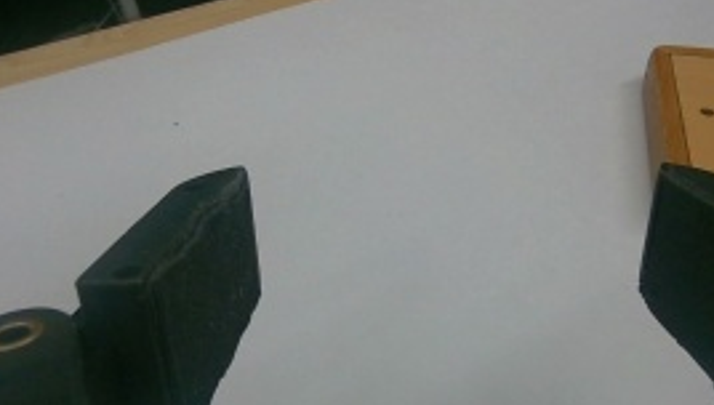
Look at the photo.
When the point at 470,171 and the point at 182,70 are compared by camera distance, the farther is the point at 182,70.
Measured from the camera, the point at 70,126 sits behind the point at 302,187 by 2.2 in.
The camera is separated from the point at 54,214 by 10.2 in.
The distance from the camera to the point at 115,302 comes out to 2.9 in.
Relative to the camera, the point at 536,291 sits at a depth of 7.9 in.
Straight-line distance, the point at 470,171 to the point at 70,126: 8.2 in.
